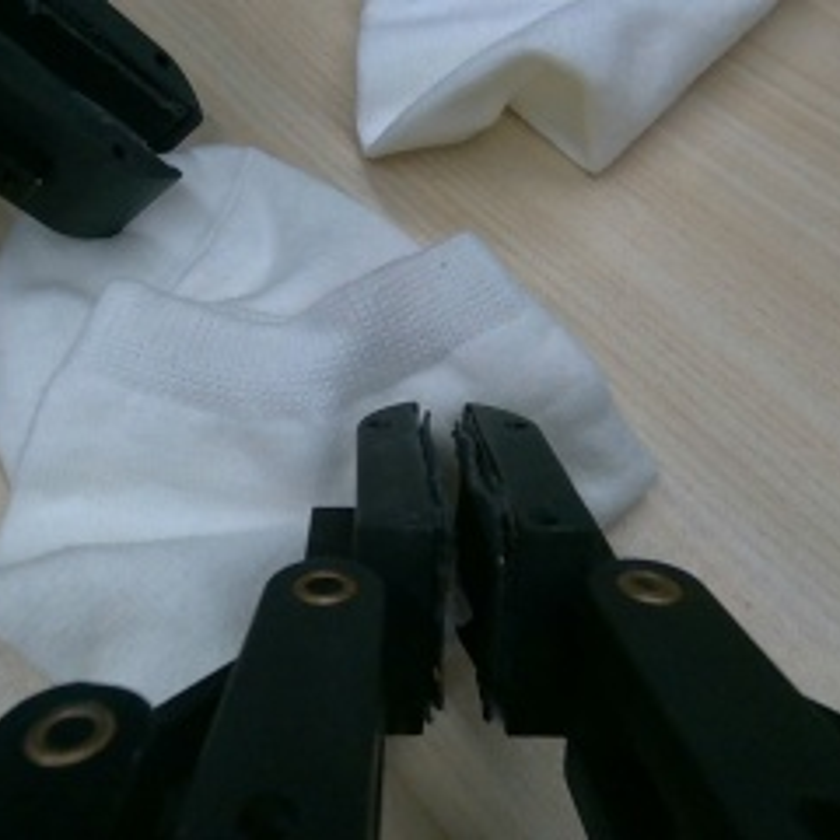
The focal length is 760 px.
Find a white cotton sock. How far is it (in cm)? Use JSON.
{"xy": [582, 61], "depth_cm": 13.0}
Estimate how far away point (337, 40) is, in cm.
16.8
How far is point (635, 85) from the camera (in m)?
0.136
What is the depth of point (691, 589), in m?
0.067
